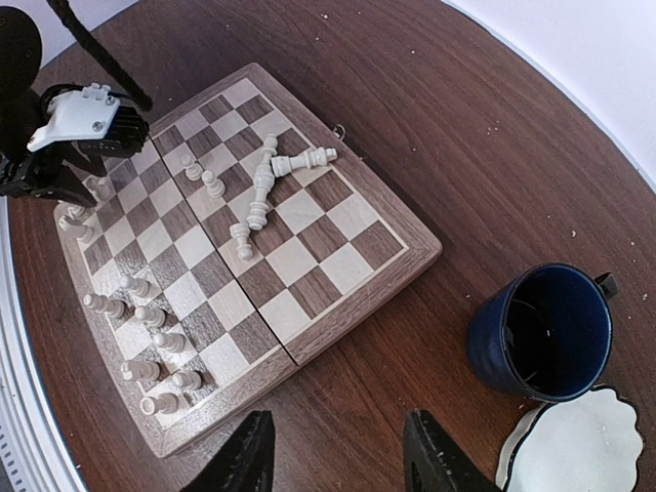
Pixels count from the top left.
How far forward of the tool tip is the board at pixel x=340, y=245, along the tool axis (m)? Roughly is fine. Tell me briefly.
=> 0.18 metres from the fingertips.
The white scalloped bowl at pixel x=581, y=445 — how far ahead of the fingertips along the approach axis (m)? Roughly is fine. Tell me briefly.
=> Approximately 0.06 metres.
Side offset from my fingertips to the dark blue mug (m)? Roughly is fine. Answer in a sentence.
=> It's 0.17 metres right.
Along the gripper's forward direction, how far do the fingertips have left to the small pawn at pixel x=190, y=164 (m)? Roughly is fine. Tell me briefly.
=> About 0.24 metres along the axis.
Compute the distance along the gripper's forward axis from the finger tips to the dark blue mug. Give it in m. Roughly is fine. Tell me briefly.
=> 0.13 metres along the approach axis.
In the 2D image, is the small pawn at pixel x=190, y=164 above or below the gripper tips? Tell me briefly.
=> In the 2D image, the small pawn at pixel x=190, y=164 is above the gripper tips.
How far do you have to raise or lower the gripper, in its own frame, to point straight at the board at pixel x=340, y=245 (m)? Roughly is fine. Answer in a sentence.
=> It's 0.02 metres down in the gripper's frame.
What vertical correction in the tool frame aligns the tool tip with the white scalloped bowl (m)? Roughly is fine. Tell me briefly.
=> About 0.15 metres down.
